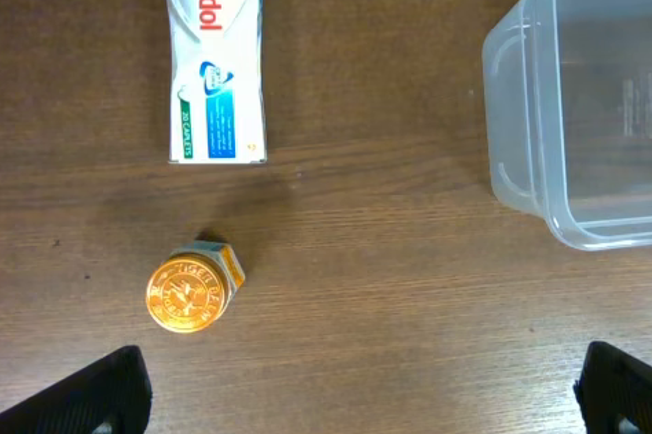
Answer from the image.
**Question:** I'd like the distance from the camera to the container at 647,54. Give it in cm.
**Answer:** 28.4

**Question:** What is the maximum extent of the small gold-lidded jar, in cm?
**Answer:** 5.6

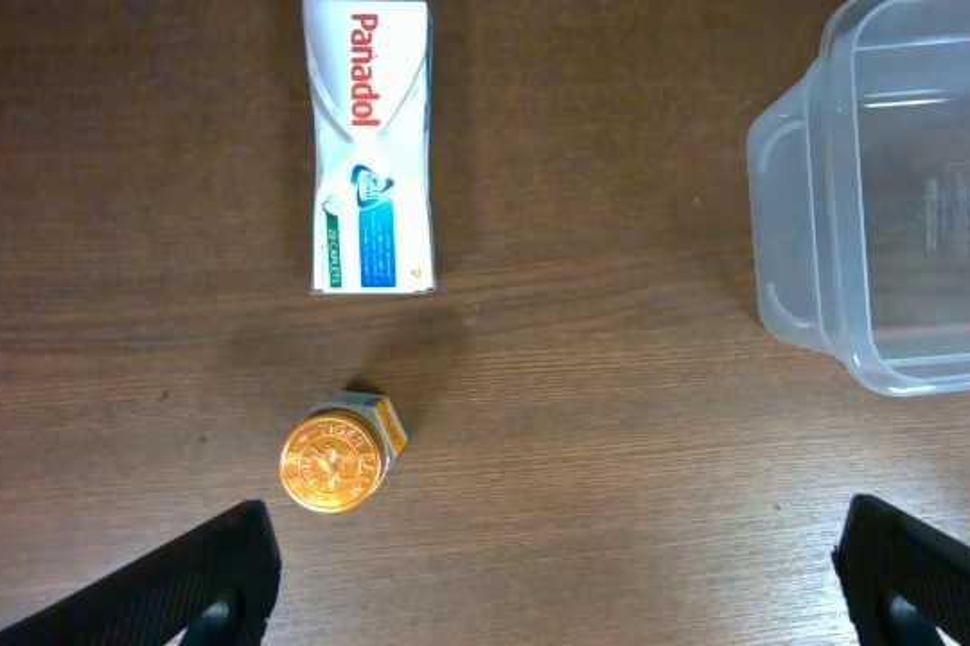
**Question:** I'd like the distance from the camera to the container at 943,151. Give it in cm.
**Answer:** 29.2

